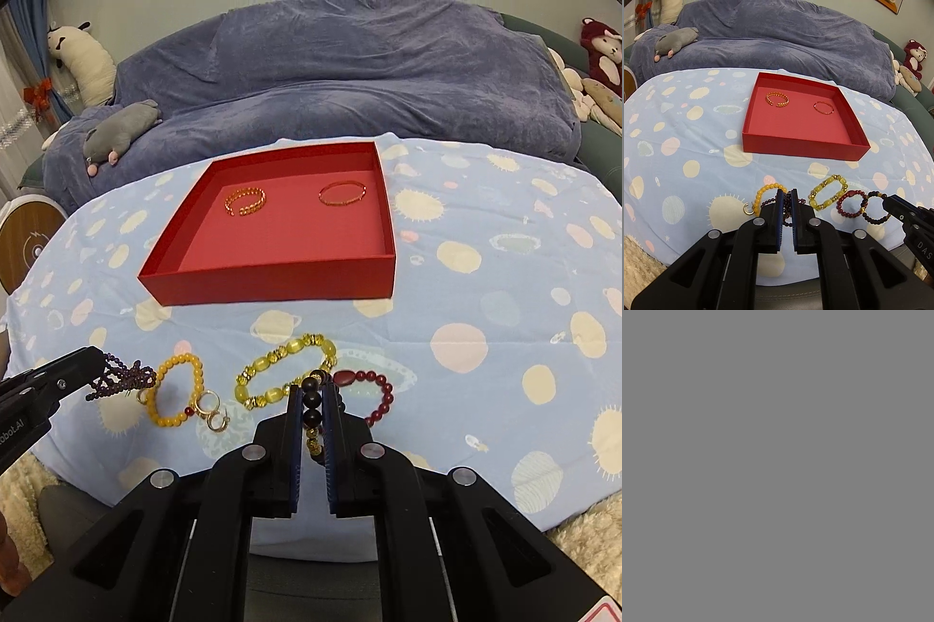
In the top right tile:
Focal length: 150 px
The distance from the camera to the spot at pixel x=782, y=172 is 247 millimetres.
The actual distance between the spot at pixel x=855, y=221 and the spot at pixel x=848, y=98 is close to 415 millimetres.
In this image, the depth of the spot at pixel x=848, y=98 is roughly 453 millimetres.
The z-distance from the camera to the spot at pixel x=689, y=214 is 178 millimetres.
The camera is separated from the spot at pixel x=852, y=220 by 211 millimetres.
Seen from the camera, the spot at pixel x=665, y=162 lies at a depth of 215 millimetres.
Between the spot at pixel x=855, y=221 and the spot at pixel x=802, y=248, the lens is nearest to the spot at pixel x=802, y=248.
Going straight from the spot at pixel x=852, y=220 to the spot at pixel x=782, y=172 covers 150 millimetres.
